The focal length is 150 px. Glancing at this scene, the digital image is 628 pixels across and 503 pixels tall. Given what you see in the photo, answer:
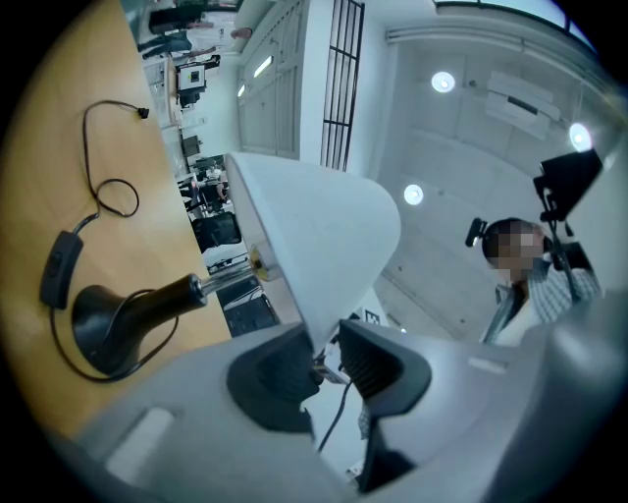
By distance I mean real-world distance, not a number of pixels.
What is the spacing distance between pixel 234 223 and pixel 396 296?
583.2 centimetres

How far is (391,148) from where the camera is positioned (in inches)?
140.89

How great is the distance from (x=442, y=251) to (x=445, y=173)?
7.244 feet

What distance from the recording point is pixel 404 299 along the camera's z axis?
16.440ft

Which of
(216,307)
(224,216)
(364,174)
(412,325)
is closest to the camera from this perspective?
(216,307)

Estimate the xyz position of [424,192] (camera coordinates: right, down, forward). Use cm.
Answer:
(296.1, -164.0, 348.1)

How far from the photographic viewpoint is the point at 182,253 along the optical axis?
37.8 centimetres

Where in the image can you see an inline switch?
(61, 268)

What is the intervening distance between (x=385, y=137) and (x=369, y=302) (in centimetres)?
431.1

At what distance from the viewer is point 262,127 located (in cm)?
312.8

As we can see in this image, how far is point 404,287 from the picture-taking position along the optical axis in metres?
4.947

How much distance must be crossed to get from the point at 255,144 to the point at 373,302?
5.348 m

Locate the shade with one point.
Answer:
(314, 237)

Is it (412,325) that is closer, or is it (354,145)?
(354,145)

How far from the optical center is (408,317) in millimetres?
5047

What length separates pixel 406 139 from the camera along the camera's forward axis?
3.175 m

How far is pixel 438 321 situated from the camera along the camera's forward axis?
13.687 feet

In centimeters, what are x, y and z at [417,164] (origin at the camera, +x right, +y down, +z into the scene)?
(272.8, -238.1, 330.6)

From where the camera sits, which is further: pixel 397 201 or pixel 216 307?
pixel 397 201
